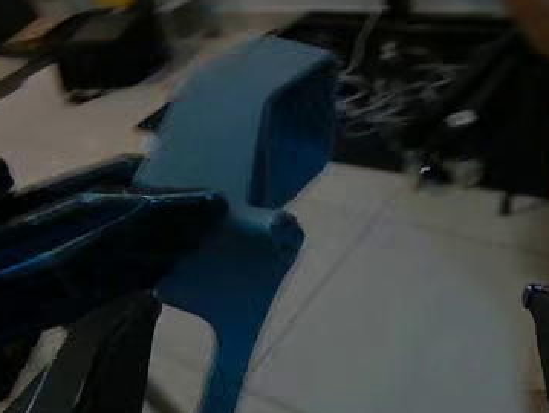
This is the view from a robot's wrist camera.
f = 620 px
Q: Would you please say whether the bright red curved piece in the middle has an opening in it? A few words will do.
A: The piece is blue, not red.
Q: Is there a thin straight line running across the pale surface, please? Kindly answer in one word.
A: Yes
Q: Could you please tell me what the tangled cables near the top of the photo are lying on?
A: A dark surface
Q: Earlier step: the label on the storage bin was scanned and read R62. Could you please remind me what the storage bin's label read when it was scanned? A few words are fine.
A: R62
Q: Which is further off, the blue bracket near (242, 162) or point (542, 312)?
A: The blue bracket near (242, 162).
